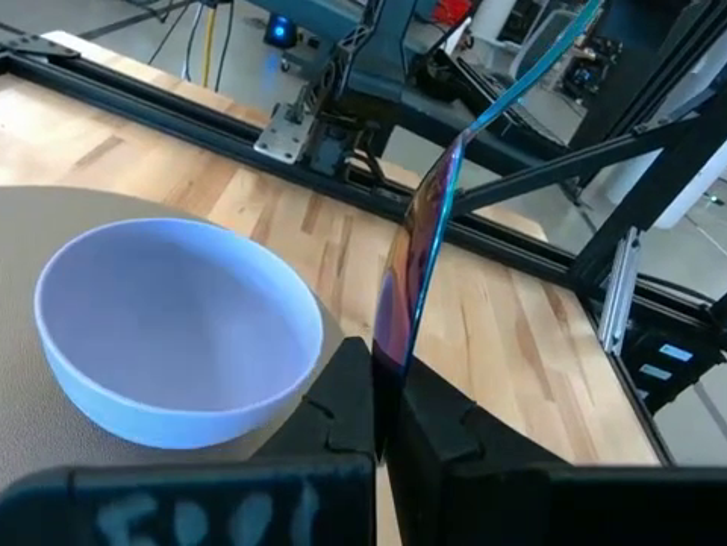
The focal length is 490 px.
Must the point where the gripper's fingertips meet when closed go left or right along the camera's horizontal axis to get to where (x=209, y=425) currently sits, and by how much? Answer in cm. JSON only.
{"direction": "left", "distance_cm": 7.3}

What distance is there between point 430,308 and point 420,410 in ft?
1.368

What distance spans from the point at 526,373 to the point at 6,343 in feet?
1.353

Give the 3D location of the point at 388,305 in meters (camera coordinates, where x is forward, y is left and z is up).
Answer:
(0.100, -0.005, -0.007)

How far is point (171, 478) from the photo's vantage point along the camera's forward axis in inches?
1.36

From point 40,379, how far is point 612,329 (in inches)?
21.83

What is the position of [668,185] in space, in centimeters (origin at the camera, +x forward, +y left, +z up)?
(56.9, -34.3, 9.8)

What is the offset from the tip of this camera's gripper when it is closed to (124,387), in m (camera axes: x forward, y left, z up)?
(0.163, 0.141, -0.046)

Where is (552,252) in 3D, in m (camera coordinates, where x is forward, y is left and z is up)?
(0.671, -0.251, 0.027)

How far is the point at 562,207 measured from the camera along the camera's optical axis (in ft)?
11.094

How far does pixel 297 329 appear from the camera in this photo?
0.306m

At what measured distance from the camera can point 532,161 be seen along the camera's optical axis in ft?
2.760

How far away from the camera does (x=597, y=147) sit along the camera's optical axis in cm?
55.2

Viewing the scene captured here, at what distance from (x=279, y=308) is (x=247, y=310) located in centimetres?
2.6

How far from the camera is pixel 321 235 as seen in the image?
0.512 m

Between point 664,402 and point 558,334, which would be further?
point 664,402

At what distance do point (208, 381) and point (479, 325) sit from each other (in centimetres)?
29.1

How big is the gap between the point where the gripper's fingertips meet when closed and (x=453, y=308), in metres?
0.404

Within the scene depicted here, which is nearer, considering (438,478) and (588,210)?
(438,478)

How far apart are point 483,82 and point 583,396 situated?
655 millimetres

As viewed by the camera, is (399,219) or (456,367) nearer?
(456,367)

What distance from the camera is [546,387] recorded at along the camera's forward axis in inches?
18.21

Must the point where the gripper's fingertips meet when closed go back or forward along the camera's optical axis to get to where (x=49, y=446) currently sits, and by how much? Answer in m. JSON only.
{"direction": "forward", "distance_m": 0.133}

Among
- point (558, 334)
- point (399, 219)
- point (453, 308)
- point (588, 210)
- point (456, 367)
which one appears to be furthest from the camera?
point (588, 210)

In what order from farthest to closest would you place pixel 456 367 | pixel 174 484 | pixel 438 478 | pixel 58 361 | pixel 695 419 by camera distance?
1. pixel 695 419
2. pixel 456 367
3. pixel 58 361
4. pixel 438 478
5. pixel 174 484

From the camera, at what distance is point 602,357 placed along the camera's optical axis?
549mm

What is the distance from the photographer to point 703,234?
3.952 meters
